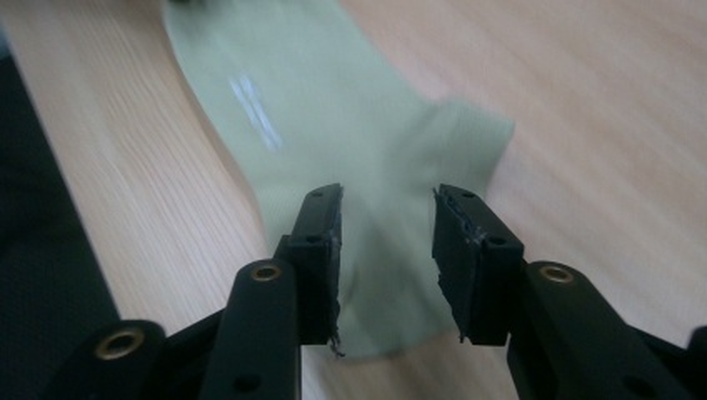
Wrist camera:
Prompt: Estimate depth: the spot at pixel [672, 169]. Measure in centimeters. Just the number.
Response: 13

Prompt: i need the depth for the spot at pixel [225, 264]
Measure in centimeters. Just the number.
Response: 13

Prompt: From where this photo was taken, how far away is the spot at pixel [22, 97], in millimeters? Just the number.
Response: 174

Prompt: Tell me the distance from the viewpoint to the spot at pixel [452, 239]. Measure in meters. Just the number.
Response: 0.09

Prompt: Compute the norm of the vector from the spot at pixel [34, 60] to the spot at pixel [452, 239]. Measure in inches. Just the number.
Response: 8

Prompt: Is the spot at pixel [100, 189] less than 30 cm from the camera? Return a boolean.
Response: True

